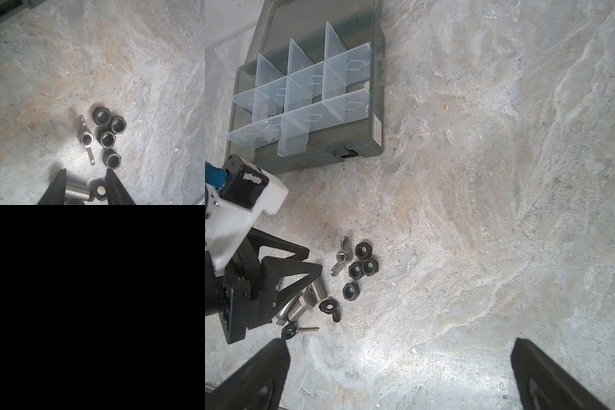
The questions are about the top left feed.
Is the closest approach of the TCP's axis to the silver wing nut at (85, 140) within 0.88 inches? Yes.
Still short of the silver wing nut at (85, 140) after the jaws advance 1 inch straight ahead? Yes.
